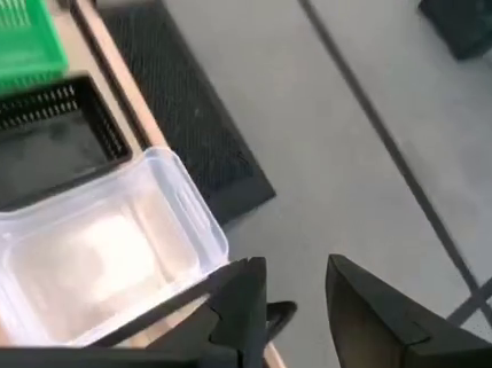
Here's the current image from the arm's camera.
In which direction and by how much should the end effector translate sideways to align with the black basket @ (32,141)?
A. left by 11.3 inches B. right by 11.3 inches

A

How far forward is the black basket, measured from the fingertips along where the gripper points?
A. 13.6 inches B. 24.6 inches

A

